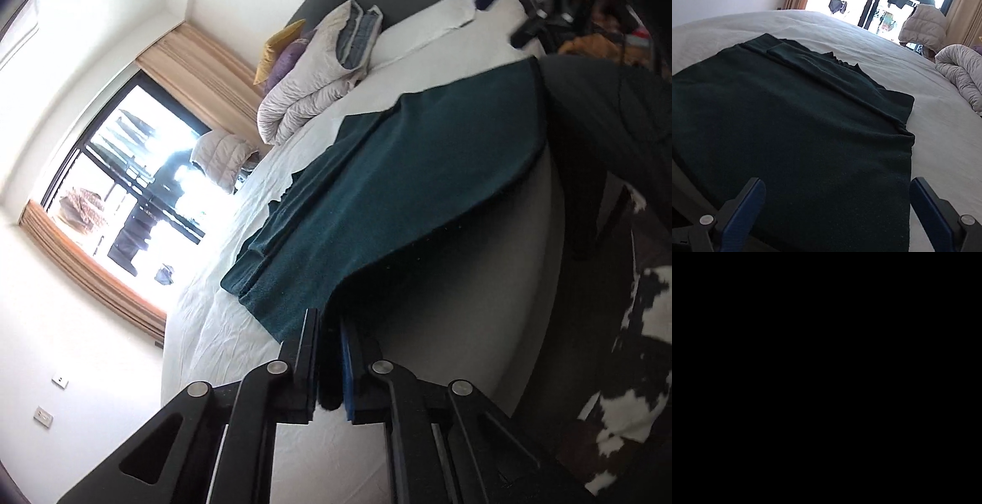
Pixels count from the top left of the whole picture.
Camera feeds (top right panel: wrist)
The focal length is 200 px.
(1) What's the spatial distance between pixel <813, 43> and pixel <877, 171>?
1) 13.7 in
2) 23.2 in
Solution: 2
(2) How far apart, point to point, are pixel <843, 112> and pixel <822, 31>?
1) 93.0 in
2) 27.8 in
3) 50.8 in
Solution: 2
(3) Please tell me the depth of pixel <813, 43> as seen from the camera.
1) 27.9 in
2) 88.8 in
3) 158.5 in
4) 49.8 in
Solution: 1
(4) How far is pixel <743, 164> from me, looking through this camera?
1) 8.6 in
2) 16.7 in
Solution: 1
